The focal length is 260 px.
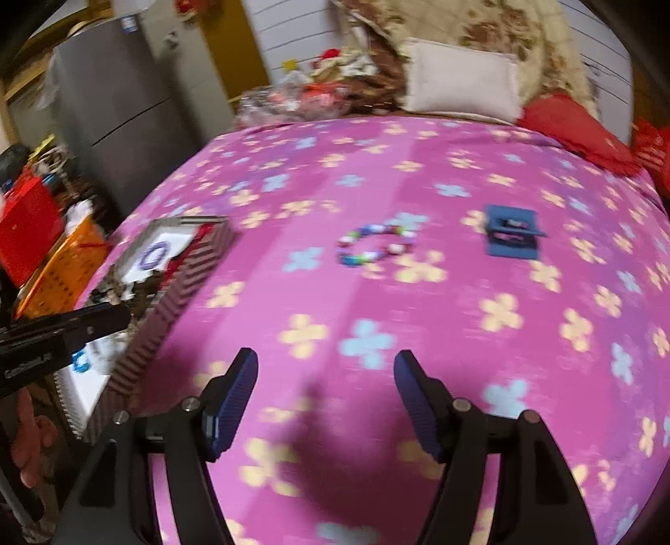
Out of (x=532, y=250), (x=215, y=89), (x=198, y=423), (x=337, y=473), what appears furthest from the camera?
(x=215, y=89)

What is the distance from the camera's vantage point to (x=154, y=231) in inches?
15.73

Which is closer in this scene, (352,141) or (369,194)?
(369,194)

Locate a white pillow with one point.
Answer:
(463, 80)

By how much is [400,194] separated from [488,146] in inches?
10.11

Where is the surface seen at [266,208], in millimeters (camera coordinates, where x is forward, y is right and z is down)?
(355, -82, -113)

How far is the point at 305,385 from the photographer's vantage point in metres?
0.178

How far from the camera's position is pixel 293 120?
0.751m

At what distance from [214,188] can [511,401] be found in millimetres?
584

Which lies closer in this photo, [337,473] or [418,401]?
[418,401]

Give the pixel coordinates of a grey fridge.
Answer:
(122, 105)

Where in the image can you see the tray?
(184, 285)

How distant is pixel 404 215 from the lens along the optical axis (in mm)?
274

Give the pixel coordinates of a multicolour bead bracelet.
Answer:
(375, 245)

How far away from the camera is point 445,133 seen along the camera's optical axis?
399 mm

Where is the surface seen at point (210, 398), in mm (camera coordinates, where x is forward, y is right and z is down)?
(78, -40, 39)

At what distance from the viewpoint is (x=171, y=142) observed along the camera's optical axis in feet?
3.580

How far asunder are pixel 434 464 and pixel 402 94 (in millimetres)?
953

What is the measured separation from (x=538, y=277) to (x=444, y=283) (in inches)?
3.99

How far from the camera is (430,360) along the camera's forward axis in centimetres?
16.6

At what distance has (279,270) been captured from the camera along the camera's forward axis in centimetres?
26.4
